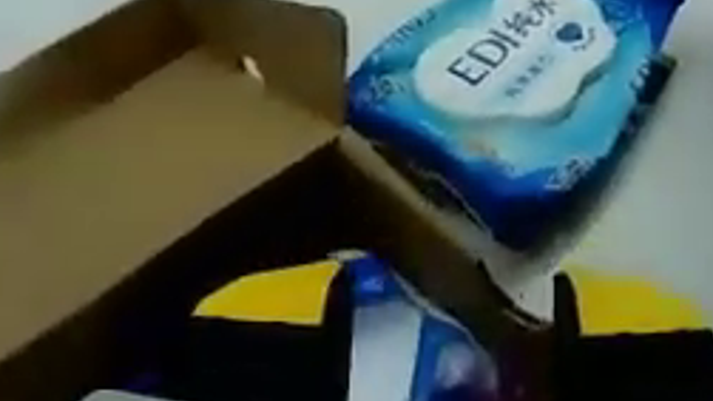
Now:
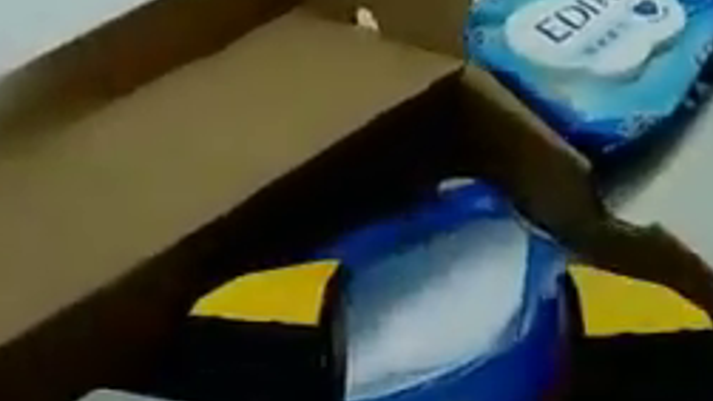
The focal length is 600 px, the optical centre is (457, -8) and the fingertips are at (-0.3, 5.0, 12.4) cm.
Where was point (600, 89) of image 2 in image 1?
[527, 136]
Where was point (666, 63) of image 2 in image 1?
[597, 95]
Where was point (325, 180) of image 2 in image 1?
[213, 248]
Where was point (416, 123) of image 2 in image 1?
[297, 194]
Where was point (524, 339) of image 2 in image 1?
out of view
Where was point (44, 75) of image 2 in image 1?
out of view
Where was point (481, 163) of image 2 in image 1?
[370, 236]
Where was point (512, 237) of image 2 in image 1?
[404, 321]
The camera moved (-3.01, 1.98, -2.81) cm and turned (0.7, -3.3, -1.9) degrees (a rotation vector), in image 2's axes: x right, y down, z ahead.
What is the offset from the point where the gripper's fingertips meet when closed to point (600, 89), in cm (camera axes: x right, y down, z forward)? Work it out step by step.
Same point in image 1: (527, 136)
Lens distortion: small
Without the rotation = (527, 136) rotated by (-0.7, 3.3, 1.9) degrees = (558, 148)
Parallax in y = 148 - 89 = 59 px
Pixels from centre = 148 - (-8) = 156 px
Depth = (focal length * move down - pixels from centre * move ahead) / parallax = (600 * 1.98 - 156 * (-2.81)) / 59 = (1188 - (-438.36)) / 59 = 1626.36 / 59 = 27.6 cm
Right of the camera ~ 6.8 cm
Down from the camera ~ 4.6 cm
From the fingertips = (right, down, depth) - fingertips = (6.8, 4.6, 27.6) - (-0.3, 5.0, 12.4) = (7.1, -0.4, 15.2) cm
Between the fingers? no
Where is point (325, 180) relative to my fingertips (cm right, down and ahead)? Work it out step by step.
Same point in image 1: (213, 248)
Lens distortion: too large to triangulate
Estimated depth ~ 19.4 cm
Right of the camera ~ -4.5 cm
Down from the camera ~ 6.4 cm
From the fingertips = (right, down, depth) - fingertips = (-4.5, 6.4, 19.4) - (-0.3, 5.0, 12.4) = (-4.2, 1.4, 7.0) cm
Between the fingers? no
